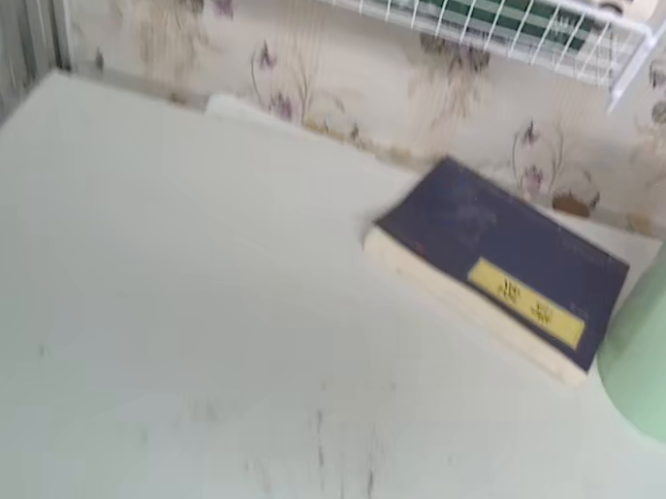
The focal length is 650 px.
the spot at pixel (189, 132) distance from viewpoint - 557 millimeters
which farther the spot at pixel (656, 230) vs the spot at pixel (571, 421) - the spot at pixel (656, 230)
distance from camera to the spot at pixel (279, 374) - 437 millimeters
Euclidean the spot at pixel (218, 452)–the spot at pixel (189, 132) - 251 millimeters
